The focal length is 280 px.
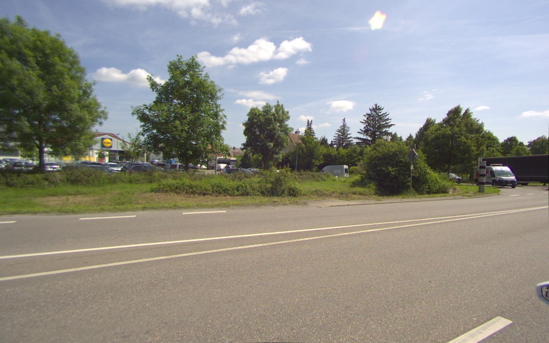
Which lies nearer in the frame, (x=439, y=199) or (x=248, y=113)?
(x=439, y=199)

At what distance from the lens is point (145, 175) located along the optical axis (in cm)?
1804

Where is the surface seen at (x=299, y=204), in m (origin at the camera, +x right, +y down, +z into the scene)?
(1.01, 1.29, 12.35)

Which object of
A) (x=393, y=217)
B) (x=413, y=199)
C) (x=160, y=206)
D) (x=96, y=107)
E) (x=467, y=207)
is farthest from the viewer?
(x=96, y=107)

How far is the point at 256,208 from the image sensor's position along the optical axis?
10.6m

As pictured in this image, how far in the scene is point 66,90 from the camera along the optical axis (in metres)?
13.4

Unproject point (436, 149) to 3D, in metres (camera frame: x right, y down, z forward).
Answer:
(20.47, -3.03, 36.09)

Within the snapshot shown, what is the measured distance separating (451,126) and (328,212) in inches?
1287

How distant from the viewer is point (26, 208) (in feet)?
30.5

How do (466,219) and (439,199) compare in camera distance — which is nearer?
(466,219)

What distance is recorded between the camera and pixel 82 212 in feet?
30.6

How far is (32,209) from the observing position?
9.31m

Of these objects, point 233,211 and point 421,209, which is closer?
point 233,211

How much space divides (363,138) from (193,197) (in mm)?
60920

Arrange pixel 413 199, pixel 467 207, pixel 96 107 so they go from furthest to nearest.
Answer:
pixel 96 107 → pixel 413 199 → pixel 467 207

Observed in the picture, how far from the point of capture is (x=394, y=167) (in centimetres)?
2411

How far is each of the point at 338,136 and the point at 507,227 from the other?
70.6 meters

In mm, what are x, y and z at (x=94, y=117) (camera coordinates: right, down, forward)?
(-10964, -3247, 16931)

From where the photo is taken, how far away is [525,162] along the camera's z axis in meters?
37.8

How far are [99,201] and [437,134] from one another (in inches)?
1458

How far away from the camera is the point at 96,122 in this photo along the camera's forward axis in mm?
16481

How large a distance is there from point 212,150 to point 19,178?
40.9 ft

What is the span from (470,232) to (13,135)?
741 inches
